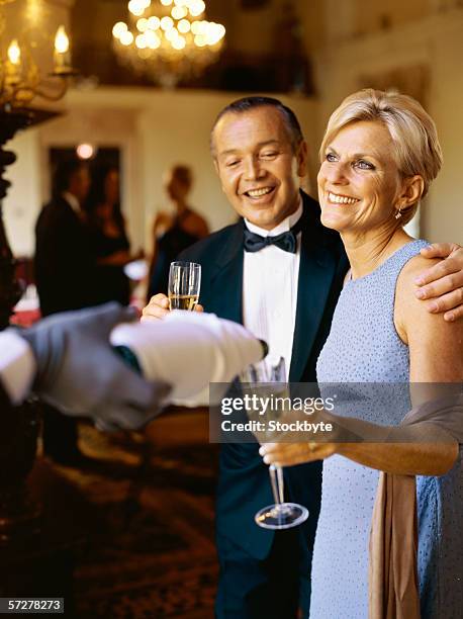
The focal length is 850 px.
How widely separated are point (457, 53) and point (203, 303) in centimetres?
1010

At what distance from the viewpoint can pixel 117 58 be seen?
13578mm

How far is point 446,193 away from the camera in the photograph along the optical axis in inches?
463

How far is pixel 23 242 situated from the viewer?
13.1 m

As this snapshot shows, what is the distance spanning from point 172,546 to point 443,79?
9333mm

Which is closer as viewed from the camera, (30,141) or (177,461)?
(177,461)

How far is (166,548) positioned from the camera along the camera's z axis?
14.0 feet

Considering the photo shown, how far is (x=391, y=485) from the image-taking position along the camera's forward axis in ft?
5.24

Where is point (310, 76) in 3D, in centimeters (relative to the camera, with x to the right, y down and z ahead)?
(140, -411, 1491)

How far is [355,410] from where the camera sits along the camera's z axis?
1.77 meters

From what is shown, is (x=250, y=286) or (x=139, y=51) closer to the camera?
(x=250, y=286)

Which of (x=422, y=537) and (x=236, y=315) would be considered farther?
(x=236, y=315)

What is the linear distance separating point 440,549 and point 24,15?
3.57 metres

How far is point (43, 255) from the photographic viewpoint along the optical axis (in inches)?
205

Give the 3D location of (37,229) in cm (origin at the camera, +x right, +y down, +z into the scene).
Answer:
(-119, -49, 520)

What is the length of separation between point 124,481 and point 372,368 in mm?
3861

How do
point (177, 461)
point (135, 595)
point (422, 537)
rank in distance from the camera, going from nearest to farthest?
1. point (422, 537)
2. point (135, 595)
3. point (177, 461)

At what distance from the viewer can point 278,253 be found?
2.56m

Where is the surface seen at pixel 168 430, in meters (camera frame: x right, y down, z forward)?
(-0.36, 0.68, 4.77)

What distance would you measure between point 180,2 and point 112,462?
22.8ft

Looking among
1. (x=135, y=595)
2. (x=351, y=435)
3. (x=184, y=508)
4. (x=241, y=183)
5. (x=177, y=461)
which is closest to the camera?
(x=351, y=435)

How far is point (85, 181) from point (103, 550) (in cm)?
262

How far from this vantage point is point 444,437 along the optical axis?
1.50 m
